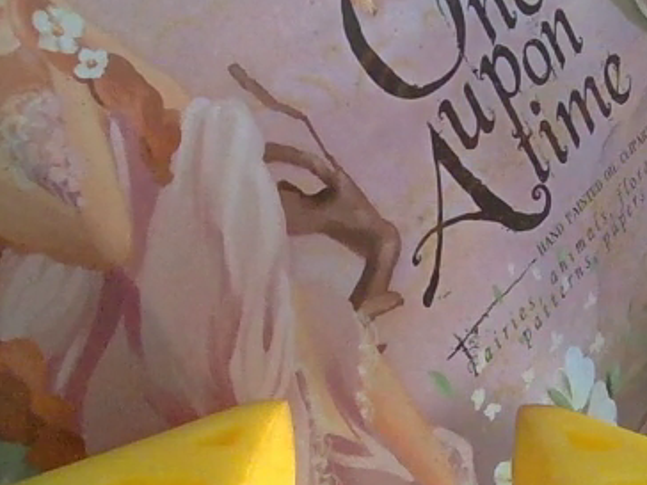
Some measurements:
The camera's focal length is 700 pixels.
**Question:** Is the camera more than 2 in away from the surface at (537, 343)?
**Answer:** Yes.

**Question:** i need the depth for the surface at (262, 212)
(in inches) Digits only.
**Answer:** 4.0

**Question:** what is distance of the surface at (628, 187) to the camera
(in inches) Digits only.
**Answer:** 5.7

